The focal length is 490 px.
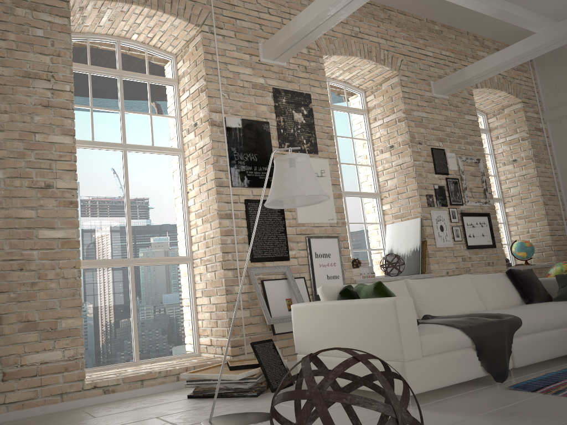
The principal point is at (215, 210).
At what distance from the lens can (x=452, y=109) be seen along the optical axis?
7.56 m

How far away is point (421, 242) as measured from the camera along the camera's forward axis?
6590 millimetres

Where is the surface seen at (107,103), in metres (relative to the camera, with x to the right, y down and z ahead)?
(-1.20, -1.19, 5.48)

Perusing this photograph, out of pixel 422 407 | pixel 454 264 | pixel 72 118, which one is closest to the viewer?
pixel 422 407

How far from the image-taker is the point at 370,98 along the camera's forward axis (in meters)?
7.51

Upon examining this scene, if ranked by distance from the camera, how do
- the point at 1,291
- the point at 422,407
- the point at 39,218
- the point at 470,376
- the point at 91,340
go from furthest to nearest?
the point at 91,340 → the point at 39,218 → the point at 1,291 → the point at 470,376 → the point at 422,407

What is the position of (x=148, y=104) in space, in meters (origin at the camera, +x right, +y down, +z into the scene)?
(-0.78, -1.23, 5.74)

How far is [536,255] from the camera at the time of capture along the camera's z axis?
844cm

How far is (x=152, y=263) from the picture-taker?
17.5 ft

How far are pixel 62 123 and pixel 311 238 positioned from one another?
2.96 m

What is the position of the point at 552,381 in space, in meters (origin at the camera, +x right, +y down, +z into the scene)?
(2.32, 1.18, 3.41)

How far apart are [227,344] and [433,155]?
518cm

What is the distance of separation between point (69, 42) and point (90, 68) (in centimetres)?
75

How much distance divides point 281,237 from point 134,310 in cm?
176

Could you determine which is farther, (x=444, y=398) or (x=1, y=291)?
(x=1, y=291)

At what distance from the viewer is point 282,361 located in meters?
4.27

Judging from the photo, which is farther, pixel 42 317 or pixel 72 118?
pixel 72 118

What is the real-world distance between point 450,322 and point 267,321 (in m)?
1.77

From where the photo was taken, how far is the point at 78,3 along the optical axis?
486cm

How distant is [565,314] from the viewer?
13.4 feet

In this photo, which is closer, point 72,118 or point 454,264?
point 72,118

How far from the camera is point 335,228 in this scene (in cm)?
586

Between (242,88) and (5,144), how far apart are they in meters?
2.64
